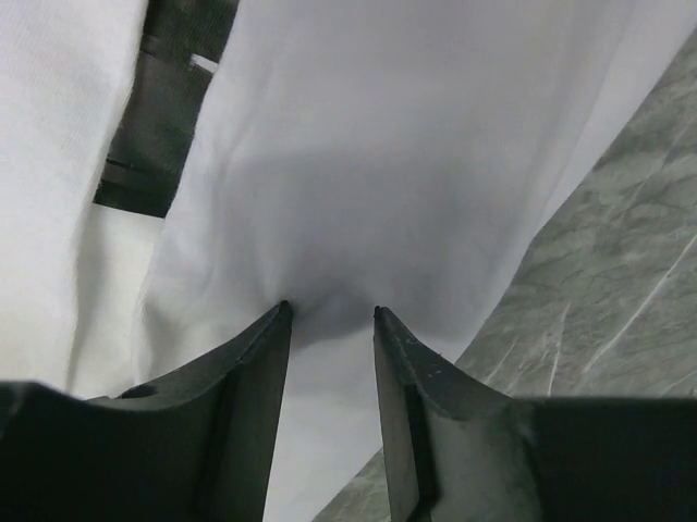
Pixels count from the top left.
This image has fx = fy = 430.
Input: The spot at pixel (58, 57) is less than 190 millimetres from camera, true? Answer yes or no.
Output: Yes.
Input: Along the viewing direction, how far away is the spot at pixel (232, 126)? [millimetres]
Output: Approx. 115 millimetres.
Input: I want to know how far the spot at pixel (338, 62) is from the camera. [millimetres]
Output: Approx. 112 millimetres.
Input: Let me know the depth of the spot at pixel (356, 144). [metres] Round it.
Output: Approx. 0.12 metres.
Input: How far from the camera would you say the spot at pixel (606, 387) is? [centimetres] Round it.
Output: Approx. 21 centimetres.
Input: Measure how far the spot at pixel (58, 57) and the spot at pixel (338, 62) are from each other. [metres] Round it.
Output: Approx. 0.07 metres.
